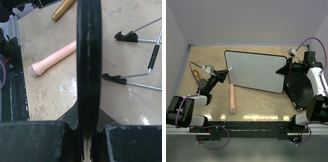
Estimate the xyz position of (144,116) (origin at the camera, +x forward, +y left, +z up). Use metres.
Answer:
(0.318, -0.159, -0.088)

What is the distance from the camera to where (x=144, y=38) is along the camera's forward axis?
1.335ft

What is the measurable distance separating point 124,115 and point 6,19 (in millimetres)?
472

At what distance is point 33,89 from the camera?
1.646 ft

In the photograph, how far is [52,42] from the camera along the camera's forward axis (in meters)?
0.57

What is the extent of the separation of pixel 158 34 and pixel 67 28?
349mm

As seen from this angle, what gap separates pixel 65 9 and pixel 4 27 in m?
0.40

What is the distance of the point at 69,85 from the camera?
445 mm

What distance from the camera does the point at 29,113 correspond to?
1.519 ft

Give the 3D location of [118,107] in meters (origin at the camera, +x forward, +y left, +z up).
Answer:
(0.353, -0.102, -0.071)

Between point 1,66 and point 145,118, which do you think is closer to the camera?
point 145,118

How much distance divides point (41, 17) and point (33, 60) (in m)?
0.26

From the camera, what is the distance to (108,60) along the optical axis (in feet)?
1.40

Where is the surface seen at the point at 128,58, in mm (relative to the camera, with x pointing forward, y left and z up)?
(400, -146, 68)

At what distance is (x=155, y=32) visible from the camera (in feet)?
1.32

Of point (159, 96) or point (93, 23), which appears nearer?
point (93, 23)

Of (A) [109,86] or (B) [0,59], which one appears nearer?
(A) [109,86]

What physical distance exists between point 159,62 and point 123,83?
117 millimetres

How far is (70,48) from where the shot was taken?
47.6cm

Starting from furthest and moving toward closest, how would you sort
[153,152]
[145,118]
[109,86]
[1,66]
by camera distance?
[1,66] → [109,86] → [145,118] → [153,152]

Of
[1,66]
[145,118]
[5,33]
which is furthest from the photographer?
[5,33]

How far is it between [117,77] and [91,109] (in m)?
0.32

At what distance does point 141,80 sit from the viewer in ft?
1.17
